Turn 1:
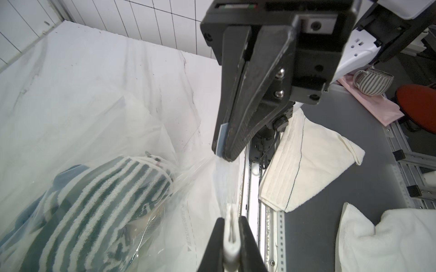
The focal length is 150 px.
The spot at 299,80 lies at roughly 12.6 centimeters from the camera.
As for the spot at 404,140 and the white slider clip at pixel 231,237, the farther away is the spot at 404,140.
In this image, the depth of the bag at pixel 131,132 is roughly 39.4 centimeters.
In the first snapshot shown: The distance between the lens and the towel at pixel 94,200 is 19.8 centimeters.
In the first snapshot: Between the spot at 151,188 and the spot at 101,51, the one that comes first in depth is the spot at 151,188.
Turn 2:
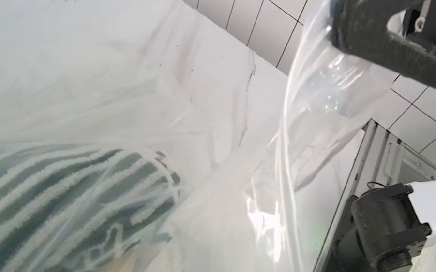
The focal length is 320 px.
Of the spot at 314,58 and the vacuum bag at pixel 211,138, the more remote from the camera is the vacuum bag at pixel 211,138.
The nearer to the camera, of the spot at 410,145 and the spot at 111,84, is the spot at 111,84.
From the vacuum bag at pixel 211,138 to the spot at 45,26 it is 29.7 centimeters.
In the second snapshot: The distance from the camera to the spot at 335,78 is 10.6 centimeters.
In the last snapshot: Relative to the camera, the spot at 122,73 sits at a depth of 54.2 centimeters.
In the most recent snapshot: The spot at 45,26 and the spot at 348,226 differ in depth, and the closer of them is the spot at 348,226.
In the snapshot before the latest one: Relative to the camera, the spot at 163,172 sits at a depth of 26.2 centimeters.
